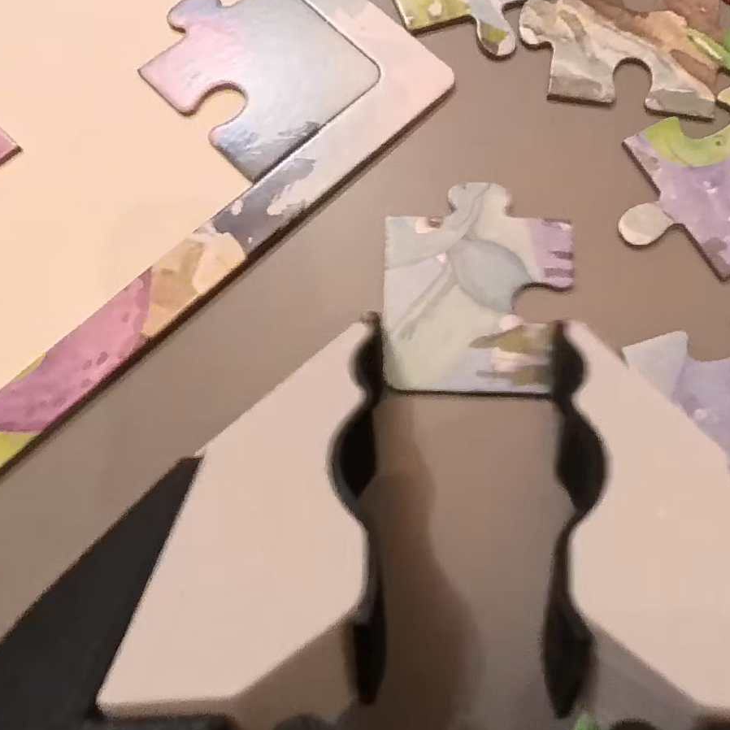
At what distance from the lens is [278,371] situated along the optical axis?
15.9cm

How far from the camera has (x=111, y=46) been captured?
19.1 centimetres

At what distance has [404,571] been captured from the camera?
0.464 ft

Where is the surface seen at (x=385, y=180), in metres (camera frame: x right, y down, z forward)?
(0.007, -0.047, 0.171)

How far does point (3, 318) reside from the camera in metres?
0.171

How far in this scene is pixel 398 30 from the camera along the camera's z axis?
0.600 feet

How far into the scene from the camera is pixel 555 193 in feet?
0.539

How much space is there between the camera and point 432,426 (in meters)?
0.150

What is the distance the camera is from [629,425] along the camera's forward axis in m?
0.093

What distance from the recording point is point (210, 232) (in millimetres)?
171
